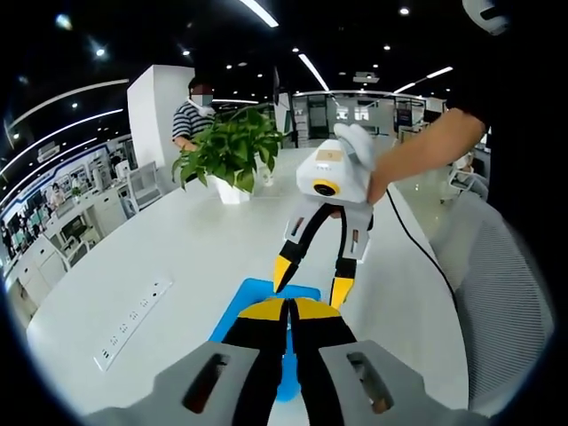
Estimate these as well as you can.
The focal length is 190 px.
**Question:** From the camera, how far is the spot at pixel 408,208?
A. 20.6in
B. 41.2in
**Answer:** A

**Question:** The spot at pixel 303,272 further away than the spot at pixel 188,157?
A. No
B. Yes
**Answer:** A

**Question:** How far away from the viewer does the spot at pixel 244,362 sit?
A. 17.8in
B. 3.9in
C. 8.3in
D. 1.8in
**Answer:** D

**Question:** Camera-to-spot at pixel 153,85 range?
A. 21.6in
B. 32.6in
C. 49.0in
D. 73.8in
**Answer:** D

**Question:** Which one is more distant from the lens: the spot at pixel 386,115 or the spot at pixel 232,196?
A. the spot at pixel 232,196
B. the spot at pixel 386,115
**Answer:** B

